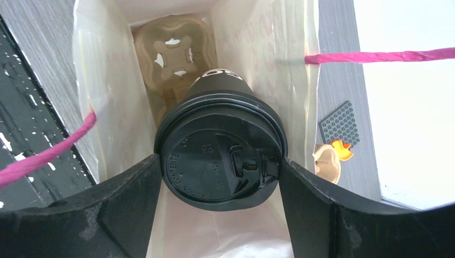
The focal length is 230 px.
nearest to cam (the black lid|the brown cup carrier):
The black lid
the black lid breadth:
81 mm
